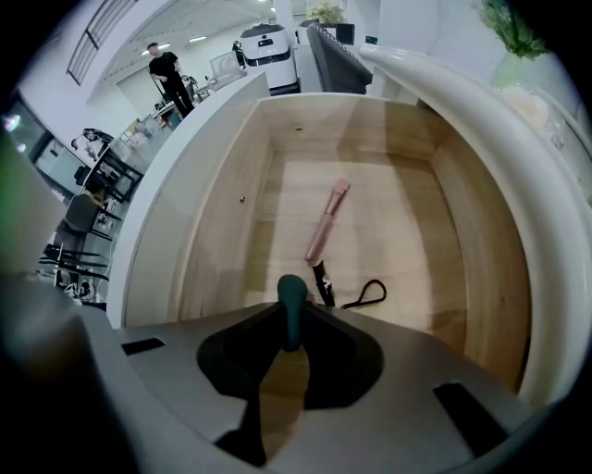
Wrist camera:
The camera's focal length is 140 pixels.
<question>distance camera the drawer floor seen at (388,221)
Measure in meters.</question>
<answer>Approximately 0.140 meters.</answer>
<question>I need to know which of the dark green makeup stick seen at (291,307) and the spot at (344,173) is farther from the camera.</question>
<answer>The spot at (344,173).</answer>
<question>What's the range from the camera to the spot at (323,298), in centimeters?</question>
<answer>Approximately 12.0 centimeters.</answer>
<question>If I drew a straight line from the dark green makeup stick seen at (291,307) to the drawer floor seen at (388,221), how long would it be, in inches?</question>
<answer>Approximately 5.3 inches.</answer>
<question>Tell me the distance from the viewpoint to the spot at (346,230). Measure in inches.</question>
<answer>Approximately 5.6 inches.</answer>
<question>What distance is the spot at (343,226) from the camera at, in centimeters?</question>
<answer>Approximately 14.4 centimeters.</answer>
